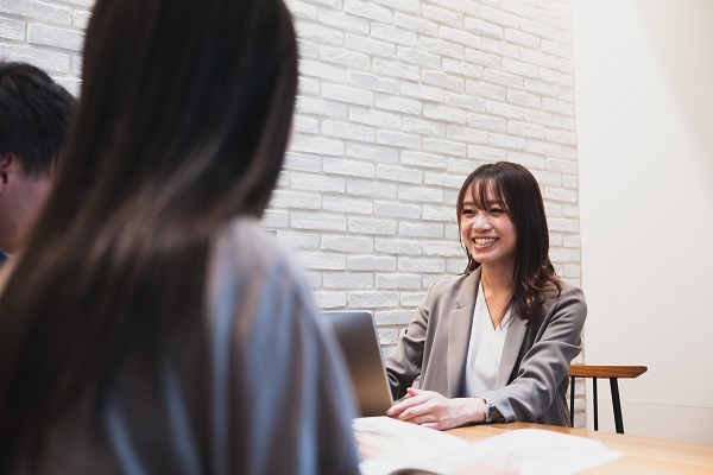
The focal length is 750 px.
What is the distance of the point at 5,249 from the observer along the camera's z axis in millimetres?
1255

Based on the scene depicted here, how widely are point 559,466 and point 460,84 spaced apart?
229cm

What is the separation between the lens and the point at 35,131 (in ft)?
3.93

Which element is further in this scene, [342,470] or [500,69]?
[500,69]

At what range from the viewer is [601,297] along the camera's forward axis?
147 inches

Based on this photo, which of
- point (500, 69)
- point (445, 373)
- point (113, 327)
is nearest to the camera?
point (113, 327)

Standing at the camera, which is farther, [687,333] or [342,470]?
[687,333]

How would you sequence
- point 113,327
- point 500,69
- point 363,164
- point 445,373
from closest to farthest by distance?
point 113,327, point 445,373, point 363,164, point 500,69

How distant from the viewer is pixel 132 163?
50cm

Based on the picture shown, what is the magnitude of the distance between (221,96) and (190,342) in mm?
176

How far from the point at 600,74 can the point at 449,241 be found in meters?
1.34

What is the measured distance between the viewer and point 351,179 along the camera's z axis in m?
2.84

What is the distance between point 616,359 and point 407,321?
132 cm

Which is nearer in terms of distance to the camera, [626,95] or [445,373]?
[445,373]

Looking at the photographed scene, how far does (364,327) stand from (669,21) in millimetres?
3039

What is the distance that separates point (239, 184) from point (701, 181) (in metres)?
3.76

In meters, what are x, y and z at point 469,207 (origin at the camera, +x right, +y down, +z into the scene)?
(0.33, -0.09, 2.18)

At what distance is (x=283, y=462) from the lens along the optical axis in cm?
46

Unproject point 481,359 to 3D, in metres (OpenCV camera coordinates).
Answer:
(0.35, 0.34, 2.08)

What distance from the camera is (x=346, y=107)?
284cm

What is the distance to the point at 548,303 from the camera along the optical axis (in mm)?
2031

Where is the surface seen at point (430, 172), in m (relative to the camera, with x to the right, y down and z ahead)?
(0.31, -0.27, 3.11)

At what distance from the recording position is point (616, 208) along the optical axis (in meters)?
3.75
